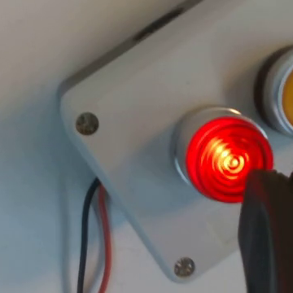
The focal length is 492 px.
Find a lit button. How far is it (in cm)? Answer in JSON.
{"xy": [228, 158], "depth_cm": 13.6}
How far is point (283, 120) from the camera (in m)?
0.143
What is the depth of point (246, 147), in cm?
13.6
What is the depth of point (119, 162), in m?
0.150
